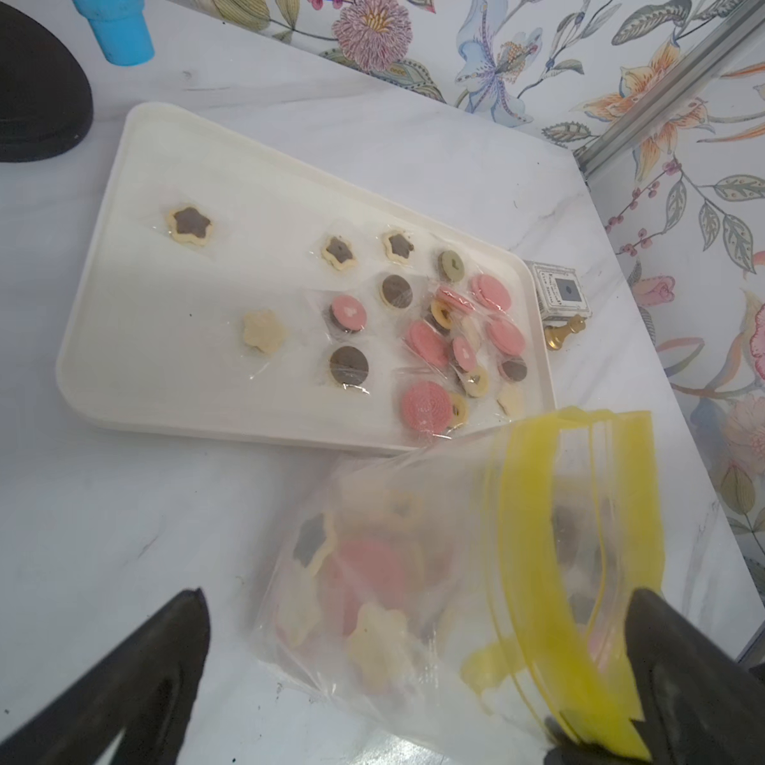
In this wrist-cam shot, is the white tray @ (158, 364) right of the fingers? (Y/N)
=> N
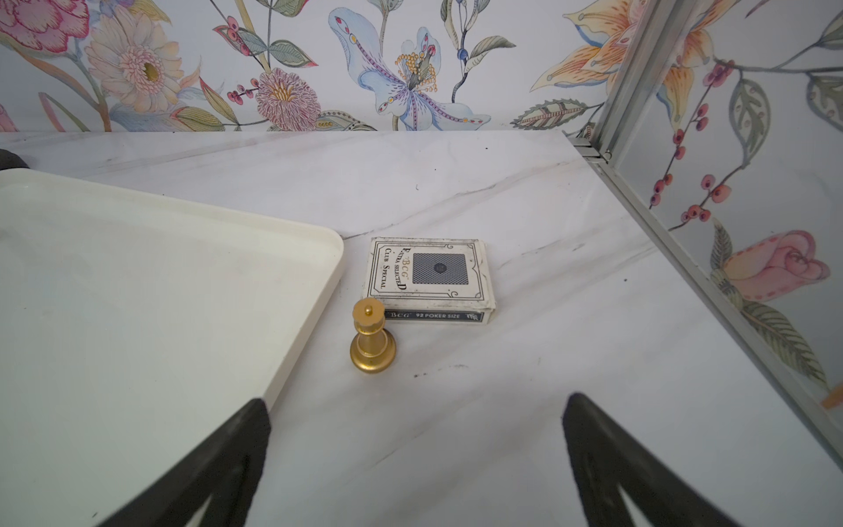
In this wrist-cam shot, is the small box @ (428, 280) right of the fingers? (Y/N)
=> Y
